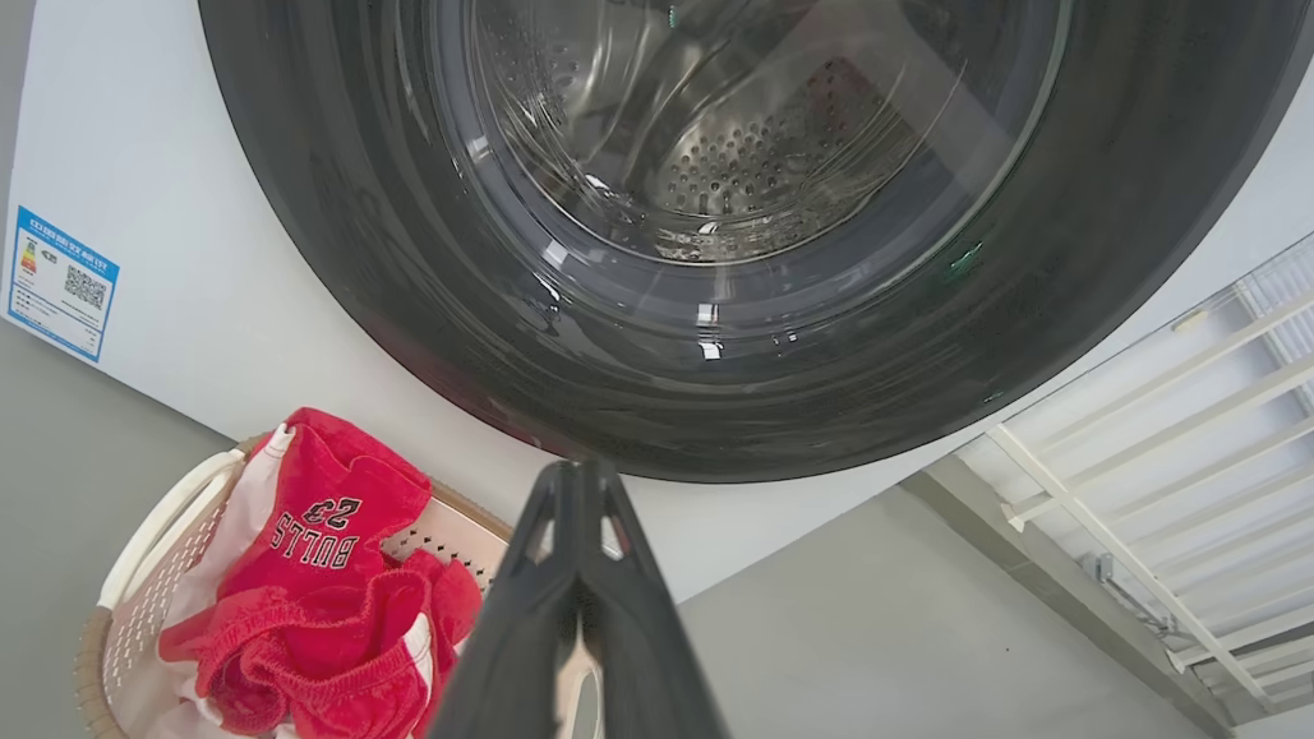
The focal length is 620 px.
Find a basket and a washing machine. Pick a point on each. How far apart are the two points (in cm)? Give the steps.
Basket: at (459, 531), depth: about 48.1 cm
Washing machine: at (327, 135), depth: about 32.6 cm
Gap across the image: about 24.3 cm
Depth gap = 48.1 - 32.6 = 15.5 cm
Distance = sqrt(gap across the image^2 + depth gap^2) = sqrt(24.3^2 + 15.5^2) = 28.8 cm
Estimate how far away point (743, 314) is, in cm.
41.2
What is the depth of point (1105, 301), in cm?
32.1
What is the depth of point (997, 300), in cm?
35.4
